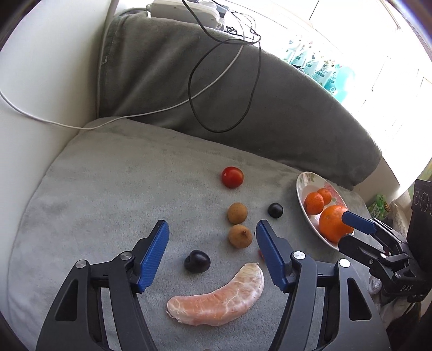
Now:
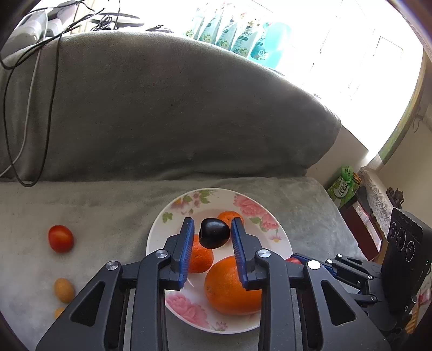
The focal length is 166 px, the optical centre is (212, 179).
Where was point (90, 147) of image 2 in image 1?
[249, 127]
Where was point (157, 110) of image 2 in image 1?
[297, 119]
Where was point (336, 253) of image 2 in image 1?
[370, 244]
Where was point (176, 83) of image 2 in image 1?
[311, 108]
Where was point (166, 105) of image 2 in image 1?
[302, 119]
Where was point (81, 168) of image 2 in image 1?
[232, 138]
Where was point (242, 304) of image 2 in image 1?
[343, 225]
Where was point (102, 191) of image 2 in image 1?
[251, 158]
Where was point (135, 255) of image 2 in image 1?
[282, 199]
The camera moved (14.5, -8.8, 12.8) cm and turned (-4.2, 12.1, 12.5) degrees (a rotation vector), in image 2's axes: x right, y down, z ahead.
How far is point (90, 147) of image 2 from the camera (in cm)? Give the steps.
Match in image 1: (249, 127)
Lens distortion: too large to triangulate
Depth by eye: about 17.6 cm
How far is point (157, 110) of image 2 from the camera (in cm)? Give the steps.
Match in image 1: (297, 119)
Lens distortion: too large to triangulate
Depth by eye: about 17.9 cm
